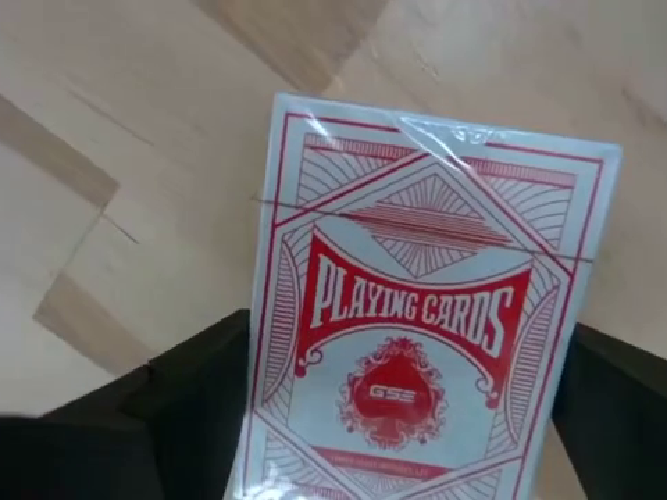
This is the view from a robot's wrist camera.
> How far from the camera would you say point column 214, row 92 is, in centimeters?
~10.2 cm.
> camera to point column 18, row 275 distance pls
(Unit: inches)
~4.4 in.
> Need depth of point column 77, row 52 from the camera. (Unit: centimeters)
~10.2 cm.
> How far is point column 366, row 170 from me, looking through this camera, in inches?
~3.4 in.
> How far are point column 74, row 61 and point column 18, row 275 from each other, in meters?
~0.053 m.
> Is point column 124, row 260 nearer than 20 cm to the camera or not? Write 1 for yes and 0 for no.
1
